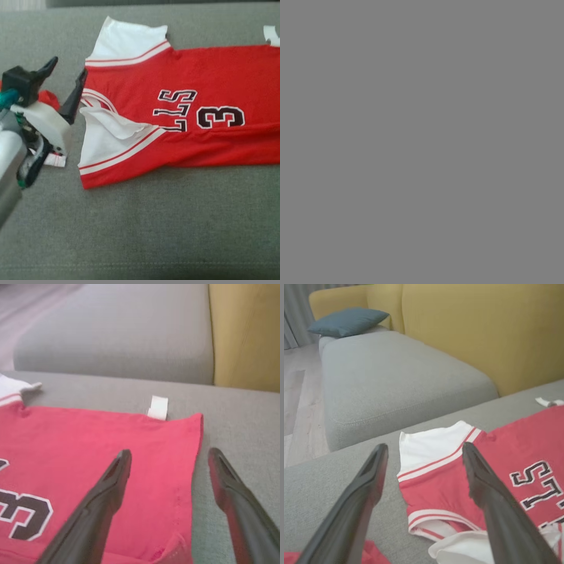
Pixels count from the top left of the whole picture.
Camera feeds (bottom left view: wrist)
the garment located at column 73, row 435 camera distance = 10.0 inches.
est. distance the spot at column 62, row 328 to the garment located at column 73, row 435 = 17.0 inches.
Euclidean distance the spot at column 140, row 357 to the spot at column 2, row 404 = 11.9 inches.
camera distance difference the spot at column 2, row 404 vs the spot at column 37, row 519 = 4.4 inches.
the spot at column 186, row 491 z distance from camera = 6.8 inches.
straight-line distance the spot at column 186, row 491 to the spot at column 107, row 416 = 6.0 inches.
